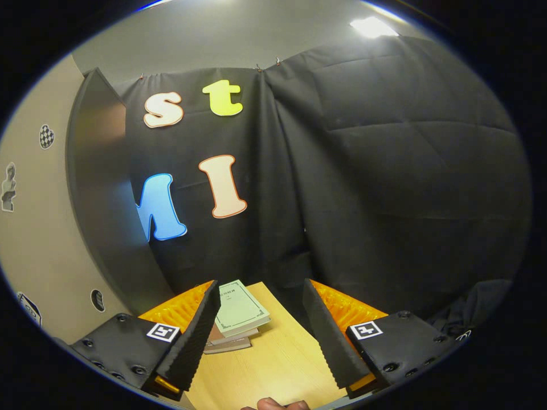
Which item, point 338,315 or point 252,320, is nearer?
point 338,315

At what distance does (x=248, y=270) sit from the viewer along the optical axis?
81.6 cm

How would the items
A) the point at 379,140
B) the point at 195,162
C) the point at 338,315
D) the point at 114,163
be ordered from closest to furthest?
the point at 338,315
the point at 114,163
the point at 379,140
the point at 195,162

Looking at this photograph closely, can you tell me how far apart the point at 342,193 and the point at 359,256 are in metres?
0.312

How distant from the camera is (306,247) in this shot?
0.835 m

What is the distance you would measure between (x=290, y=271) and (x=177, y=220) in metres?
0.597

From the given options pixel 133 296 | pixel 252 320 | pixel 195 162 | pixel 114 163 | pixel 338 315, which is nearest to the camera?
pixel 338 315

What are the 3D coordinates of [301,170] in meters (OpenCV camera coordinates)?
(0.123, -0.169, 0.770)

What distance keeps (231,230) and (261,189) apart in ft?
0.804

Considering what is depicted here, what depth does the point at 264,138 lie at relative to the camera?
79.2 centimetres

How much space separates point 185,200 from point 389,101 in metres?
0.925

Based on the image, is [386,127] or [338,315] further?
[386,127]

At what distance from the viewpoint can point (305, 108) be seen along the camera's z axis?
71.8 centimetres

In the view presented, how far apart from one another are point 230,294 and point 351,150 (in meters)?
0.748

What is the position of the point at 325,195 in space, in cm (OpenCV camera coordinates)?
(22.0, -4.5, 74.6)

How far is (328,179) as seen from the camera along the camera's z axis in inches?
28.70

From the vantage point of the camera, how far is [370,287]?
65.8 centimetres

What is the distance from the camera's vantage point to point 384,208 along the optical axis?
1.966 ft

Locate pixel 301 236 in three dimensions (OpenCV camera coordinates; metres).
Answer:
(0.128, 0.161, 0.820)

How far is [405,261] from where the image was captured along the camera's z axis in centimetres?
55.5

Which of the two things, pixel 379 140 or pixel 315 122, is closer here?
pixel 379 140

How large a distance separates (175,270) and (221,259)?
0.710ft

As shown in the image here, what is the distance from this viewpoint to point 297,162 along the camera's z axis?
77.3 cm
